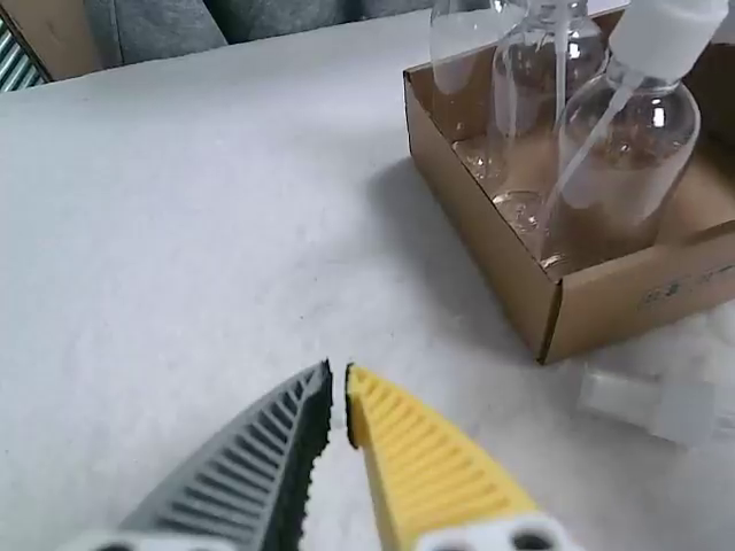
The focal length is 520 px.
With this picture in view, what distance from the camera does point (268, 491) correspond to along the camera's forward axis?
0.086m

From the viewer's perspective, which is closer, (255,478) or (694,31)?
(255,478)

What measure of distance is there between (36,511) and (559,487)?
0.193 meters

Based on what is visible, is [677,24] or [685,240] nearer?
[677,24]

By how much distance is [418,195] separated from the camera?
11.00 inches

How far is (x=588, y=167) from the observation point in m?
0.169

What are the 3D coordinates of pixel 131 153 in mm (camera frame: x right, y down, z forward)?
(-154, -80, 337)

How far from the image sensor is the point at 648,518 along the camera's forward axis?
0.170 m

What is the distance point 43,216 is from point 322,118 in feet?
0.583

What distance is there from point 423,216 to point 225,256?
0.104m

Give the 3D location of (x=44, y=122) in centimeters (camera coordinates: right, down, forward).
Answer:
(-23.5, -11.2, 37.6)

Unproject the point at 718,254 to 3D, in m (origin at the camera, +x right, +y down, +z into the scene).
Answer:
(0.122, -0.008, 0.182)

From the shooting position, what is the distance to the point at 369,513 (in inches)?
7.15

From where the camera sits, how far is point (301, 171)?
304 mm

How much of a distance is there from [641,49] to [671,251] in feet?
0.226

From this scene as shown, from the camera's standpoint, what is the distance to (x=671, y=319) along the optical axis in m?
0.212

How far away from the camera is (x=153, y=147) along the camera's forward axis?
1.109ft

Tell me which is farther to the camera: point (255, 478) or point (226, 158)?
point (226, 158)

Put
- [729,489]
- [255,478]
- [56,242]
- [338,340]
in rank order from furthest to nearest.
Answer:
[56,242] > [338,340] > [729,489] > [255,478]

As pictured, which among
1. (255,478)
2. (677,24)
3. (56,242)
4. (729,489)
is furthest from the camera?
(56,242)

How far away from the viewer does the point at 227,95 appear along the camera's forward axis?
14.47 inches

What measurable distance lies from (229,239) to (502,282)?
0.145 meters

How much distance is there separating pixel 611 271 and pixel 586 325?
0.030 meters
